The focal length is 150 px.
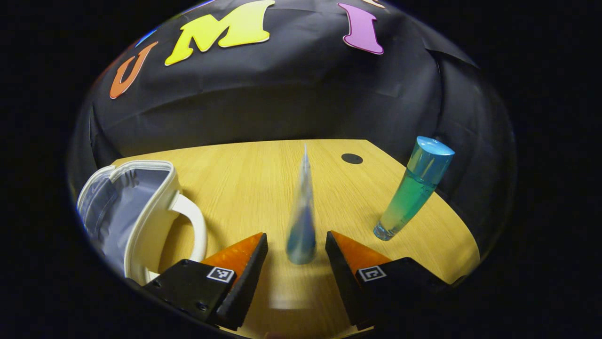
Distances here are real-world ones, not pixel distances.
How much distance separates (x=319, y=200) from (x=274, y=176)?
9.7 centimetres

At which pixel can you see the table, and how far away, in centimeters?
(244,188), 23.1 centimeters

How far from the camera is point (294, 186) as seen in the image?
240 millimetres

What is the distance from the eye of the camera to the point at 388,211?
5.38 inches

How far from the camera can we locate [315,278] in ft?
0.369

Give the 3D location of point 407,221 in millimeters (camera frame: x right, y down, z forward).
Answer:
(114, 61, 120)

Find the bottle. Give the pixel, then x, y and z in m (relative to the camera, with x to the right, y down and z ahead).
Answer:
[414, 188], at (0.095, 0.017, 0.098)

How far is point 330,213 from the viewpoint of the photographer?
7.52 inches

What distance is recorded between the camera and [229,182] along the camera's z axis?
24.2 cm

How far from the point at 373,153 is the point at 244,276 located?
1.295 ft

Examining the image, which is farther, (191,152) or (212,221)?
(191,152)

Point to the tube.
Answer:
[301,221]

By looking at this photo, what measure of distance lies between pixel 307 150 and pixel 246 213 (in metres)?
0.225

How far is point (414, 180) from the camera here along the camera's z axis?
0.096 meters

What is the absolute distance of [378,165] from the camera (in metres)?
0.307

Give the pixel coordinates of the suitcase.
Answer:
(127,206)

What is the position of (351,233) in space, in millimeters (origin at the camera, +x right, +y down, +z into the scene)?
(63, 88, 162)

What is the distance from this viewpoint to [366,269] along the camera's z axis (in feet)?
0.210

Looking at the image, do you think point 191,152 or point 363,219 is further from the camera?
point 191,152

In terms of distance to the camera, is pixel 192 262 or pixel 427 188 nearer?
pixel 192 262

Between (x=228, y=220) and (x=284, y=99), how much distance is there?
0.344 metres
